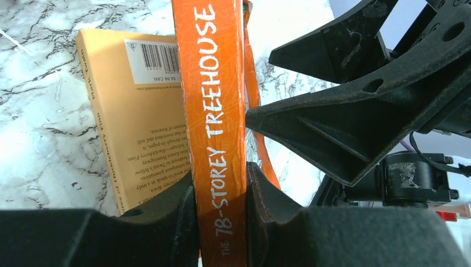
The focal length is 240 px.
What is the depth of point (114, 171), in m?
0.155
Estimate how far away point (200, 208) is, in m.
0.102
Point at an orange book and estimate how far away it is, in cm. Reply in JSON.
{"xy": [208, 20], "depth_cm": 8.1}
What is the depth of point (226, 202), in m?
0.102
